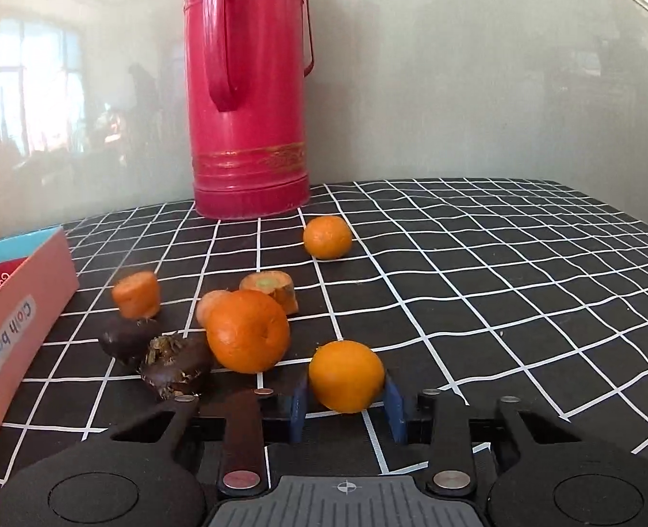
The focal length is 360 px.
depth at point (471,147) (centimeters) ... 55
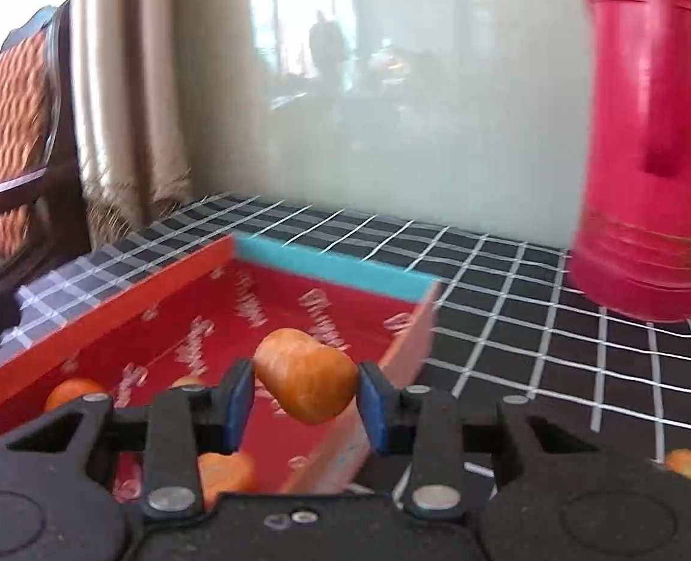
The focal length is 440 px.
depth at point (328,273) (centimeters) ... 31
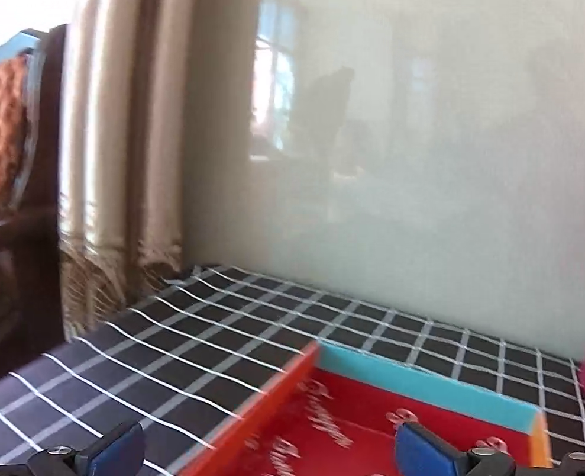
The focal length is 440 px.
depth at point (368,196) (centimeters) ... 54
